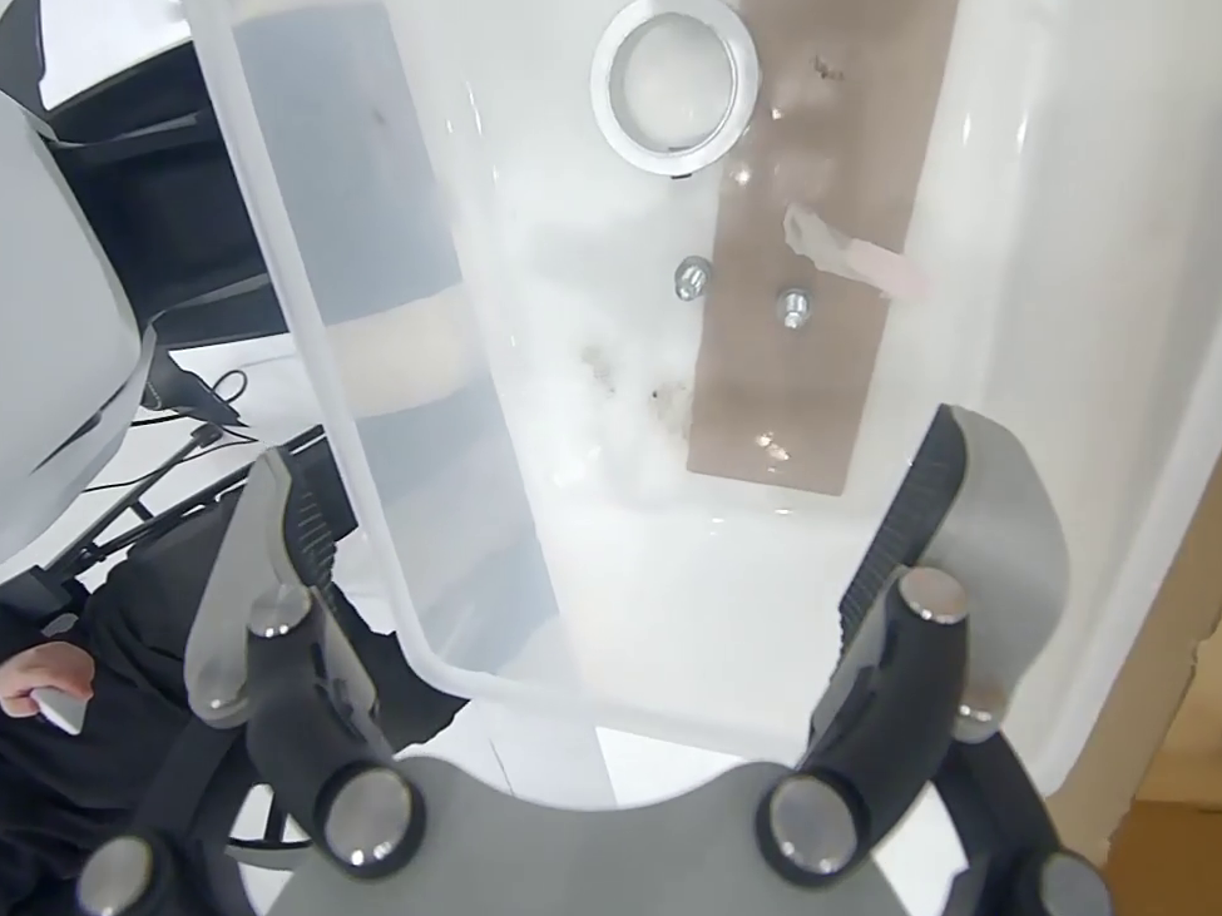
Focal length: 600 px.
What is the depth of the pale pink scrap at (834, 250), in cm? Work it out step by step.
Real span ≈ 4.8 cm
Edges: (783, 225), (917, 291)
Span in pixels = sqrt((917 - 783)^2 + (291 - 225)^2) = 149 px
Depth = focal length * real span / span in pixels = 600 * 4.8 / 149 = 19.3 cm
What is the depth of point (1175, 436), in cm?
18.6
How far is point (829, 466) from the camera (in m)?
0.23
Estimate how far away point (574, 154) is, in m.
0.20
